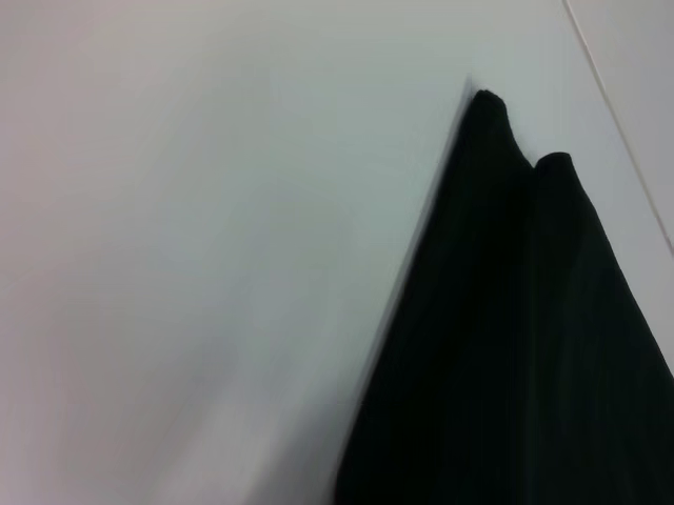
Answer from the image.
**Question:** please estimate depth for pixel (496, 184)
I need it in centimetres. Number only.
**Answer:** 25.9

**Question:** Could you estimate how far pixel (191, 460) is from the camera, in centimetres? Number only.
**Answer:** 15.8

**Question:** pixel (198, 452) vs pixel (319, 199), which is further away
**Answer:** pixel (319, 199)

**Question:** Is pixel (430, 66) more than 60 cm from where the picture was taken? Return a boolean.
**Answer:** false

